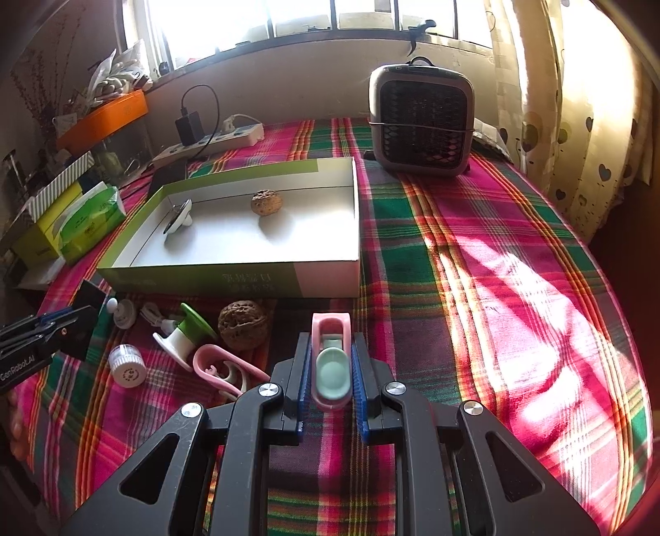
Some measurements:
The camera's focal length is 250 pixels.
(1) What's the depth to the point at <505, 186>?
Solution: about 257 millimetres
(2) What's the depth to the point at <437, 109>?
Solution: about 203 millimetres
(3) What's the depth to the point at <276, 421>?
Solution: about 68 millimetres
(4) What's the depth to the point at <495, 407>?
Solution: about 104 millimetres
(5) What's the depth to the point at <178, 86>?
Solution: about 416 millimetres
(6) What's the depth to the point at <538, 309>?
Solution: about 141 millimetres
